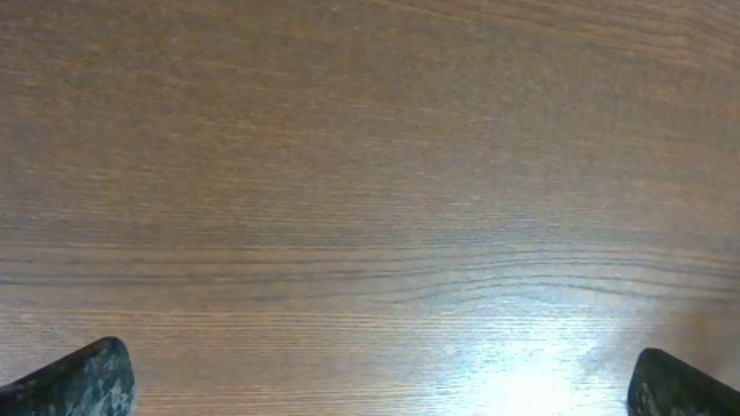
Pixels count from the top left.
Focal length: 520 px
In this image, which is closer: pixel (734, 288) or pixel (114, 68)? pixel (114, 68)
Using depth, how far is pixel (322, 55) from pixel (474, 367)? around 217 millimeters
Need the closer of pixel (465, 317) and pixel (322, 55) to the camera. pixel (322, 55)
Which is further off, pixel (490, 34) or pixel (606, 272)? pixel (606, 272)
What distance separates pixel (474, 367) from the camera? around 339 millimeters
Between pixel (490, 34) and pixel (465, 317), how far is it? around 174 millimeters
